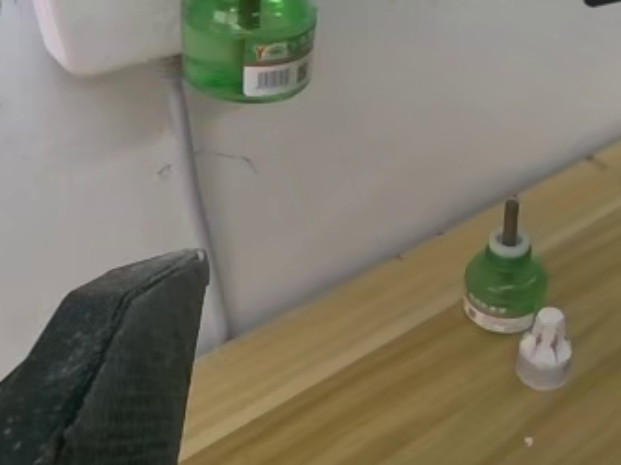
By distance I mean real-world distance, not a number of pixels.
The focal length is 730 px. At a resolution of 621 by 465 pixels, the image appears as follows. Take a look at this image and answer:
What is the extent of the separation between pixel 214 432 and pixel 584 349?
0.198 m

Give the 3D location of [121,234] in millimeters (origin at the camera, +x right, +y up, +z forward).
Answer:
(-90, -1, 366)

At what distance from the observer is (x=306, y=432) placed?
0.371 metres

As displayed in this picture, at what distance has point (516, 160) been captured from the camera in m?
0.505

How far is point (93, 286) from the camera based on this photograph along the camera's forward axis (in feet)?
0.281

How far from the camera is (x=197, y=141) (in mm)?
357

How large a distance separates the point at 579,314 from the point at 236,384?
193 mm

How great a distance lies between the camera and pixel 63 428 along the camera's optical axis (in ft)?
0.212

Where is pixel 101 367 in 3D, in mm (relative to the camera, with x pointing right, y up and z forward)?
(-19, -12, 70)

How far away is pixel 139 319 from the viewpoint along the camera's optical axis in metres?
0.079

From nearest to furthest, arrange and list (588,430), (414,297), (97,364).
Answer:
(97,364) < (588,430) < (414,297)

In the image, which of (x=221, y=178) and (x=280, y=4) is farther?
(x=221, y=178)

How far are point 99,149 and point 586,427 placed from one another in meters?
0.261

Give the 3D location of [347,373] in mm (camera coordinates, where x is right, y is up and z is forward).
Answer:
(20, -75, 396)

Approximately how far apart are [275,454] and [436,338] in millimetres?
109

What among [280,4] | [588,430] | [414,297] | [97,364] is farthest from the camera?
[414,297]

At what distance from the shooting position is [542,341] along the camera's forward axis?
1.182 ft

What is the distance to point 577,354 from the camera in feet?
1.253

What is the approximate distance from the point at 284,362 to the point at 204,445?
0.204 feet

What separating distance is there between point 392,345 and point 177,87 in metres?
0.180

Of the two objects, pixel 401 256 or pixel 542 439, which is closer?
pixel 542 439

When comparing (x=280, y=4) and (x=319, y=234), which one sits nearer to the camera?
(x=280, y=4)

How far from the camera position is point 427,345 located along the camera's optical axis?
1.324 ft
